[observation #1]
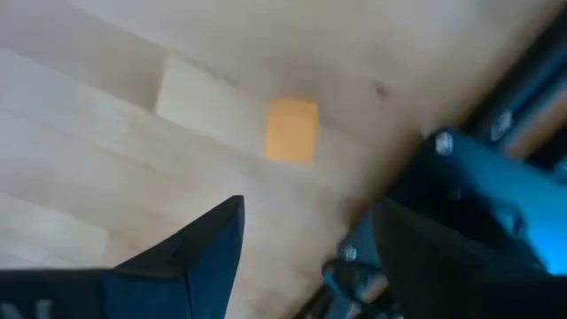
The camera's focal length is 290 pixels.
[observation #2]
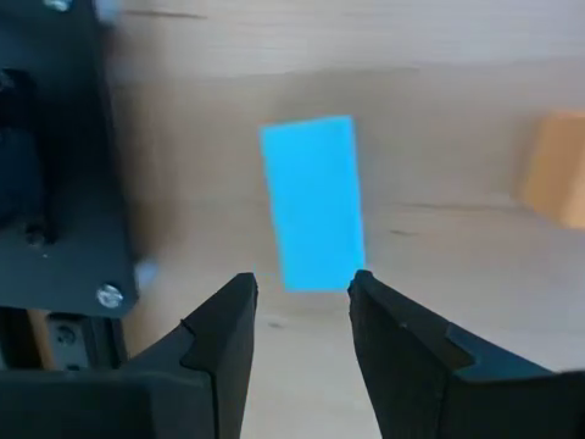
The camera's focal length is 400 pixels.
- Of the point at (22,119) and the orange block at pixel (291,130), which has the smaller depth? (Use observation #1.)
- the orange block at pixel (291,130)
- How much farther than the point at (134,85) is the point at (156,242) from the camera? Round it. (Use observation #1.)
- 3 in
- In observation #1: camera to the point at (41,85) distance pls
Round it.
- 8 in
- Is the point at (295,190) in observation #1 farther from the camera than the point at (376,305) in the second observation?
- yes
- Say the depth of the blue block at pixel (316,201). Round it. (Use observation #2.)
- 5 in
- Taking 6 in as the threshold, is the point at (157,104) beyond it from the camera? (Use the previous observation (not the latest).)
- yes
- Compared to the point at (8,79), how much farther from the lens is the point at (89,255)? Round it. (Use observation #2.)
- 1 in
